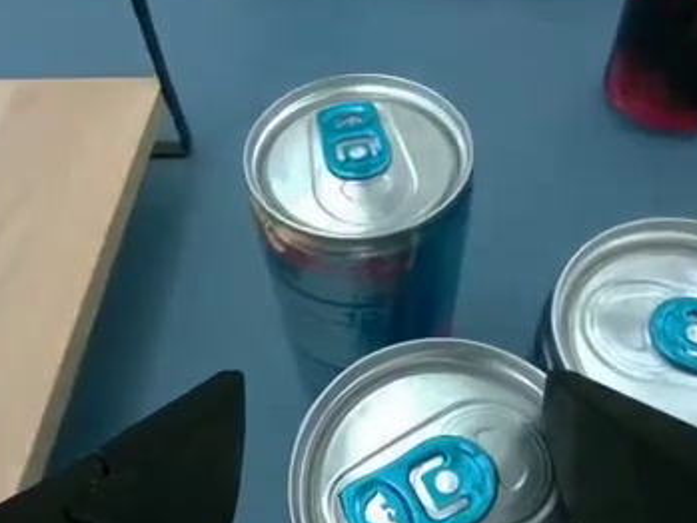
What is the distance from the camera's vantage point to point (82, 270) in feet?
0.803

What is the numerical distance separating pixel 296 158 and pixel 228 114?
0.735ft

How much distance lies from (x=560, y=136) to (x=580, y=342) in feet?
0.778

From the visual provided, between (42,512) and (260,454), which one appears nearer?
(42,512)

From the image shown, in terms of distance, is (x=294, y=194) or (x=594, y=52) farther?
(x=594, y=52)

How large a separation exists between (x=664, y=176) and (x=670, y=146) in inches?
0.83

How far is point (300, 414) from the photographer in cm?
25.0

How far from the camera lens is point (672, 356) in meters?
0.113

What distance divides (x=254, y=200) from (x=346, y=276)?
0.027 metres

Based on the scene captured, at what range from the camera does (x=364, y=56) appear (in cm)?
38.1

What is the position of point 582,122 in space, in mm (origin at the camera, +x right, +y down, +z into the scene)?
(120, -71, 337)

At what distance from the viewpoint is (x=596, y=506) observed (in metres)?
0.088

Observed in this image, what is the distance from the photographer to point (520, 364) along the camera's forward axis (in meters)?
0.114

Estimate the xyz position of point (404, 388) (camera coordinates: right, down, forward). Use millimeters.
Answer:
(10, 23, 115)

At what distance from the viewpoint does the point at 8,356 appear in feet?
0.733

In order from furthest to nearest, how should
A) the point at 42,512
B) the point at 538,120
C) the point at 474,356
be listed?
the point at 538,120
the point at 474,356
the point at 42,512

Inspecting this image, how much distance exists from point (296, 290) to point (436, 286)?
0.033m

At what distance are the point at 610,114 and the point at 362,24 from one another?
6.17 inches

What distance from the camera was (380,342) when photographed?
0.162 m

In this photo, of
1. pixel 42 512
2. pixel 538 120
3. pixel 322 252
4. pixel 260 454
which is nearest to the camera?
pixel 42 512

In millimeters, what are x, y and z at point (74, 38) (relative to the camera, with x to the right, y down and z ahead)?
(-176, -142, 415)

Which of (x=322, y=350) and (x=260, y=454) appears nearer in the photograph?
(x=322, y=350)

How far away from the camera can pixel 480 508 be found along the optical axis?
9.9cm
